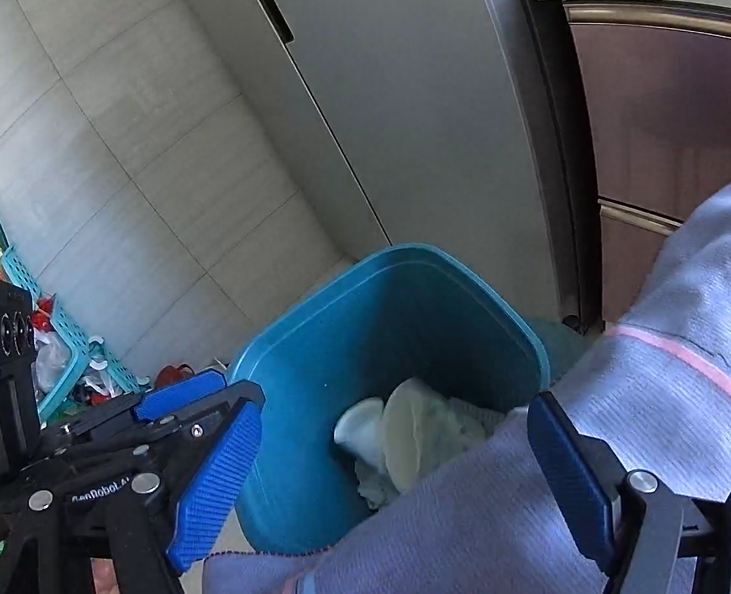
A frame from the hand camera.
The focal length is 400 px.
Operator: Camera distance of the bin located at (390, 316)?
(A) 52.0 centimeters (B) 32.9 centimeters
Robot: B
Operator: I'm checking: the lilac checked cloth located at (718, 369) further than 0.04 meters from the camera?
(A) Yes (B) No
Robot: A
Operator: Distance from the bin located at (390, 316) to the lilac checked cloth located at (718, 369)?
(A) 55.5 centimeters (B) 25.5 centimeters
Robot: B
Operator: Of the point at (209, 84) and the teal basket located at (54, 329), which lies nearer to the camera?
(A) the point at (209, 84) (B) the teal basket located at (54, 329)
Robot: B
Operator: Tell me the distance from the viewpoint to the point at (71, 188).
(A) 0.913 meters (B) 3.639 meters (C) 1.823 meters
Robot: A
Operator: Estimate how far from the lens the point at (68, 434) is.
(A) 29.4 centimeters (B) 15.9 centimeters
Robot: B
